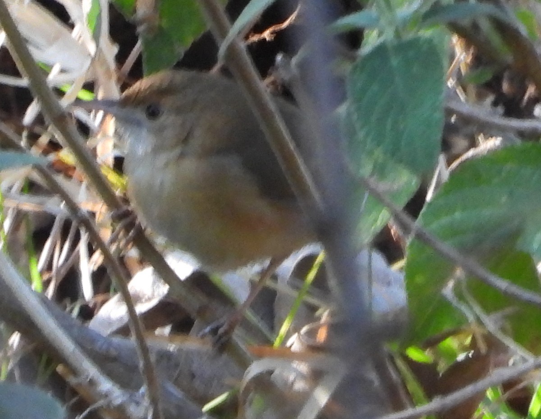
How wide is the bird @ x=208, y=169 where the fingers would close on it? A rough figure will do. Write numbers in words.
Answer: Six centimetres.
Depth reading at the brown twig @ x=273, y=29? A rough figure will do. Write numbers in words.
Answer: Forty-one centimetres.
